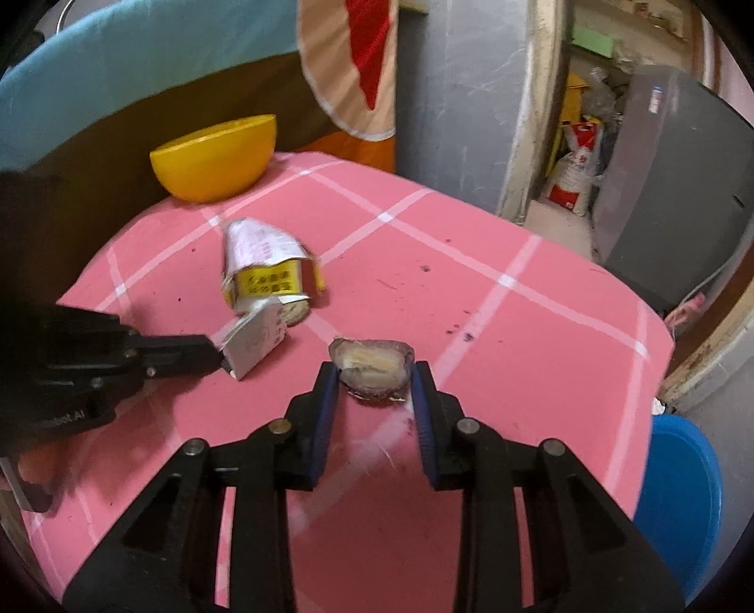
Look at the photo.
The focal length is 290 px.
Work out how far the pink table at (494,302) is from the camera's viewpoint. A rough figure will do.
around 17 centimetres
Would a 1 centimetre slot accommodate the peel at (372,366) widthwise?
no
Can you tell me whether the yellow bowl at (213,157) or the peel at (372,366) is closer to the camera?
the peel
